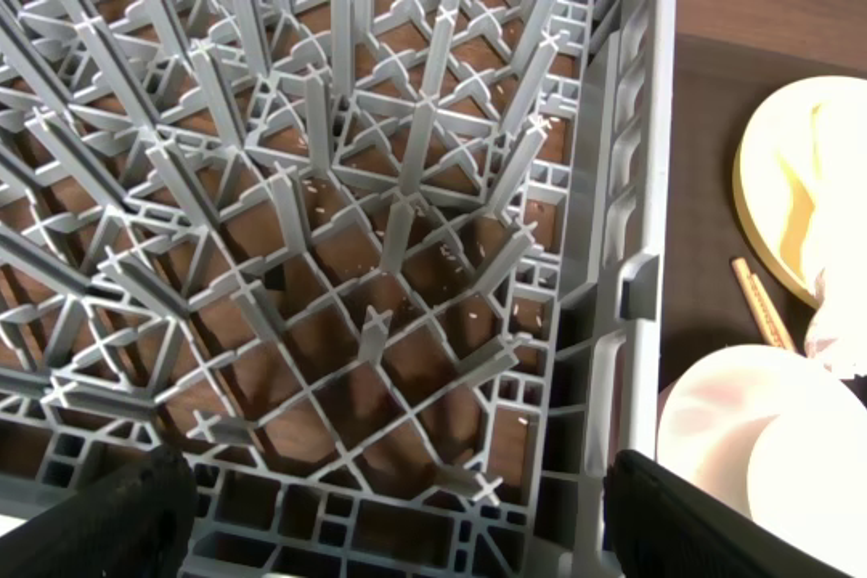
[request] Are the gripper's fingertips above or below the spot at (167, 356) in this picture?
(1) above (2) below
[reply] (2)
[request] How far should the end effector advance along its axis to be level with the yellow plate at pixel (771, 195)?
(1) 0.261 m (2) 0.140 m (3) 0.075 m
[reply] (1)
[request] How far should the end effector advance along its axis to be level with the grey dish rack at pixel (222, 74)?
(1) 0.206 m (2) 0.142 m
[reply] (1)
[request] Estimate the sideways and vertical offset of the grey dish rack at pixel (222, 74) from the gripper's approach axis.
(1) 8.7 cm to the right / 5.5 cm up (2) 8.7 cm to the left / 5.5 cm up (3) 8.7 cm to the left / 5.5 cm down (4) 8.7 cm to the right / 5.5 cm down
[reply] (2)
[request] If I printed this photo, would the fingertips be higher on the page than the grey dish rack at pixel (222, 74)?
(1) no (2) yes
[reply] (1)
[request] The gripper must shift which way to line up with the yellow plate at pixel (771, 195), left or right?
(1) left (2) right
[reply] (2)
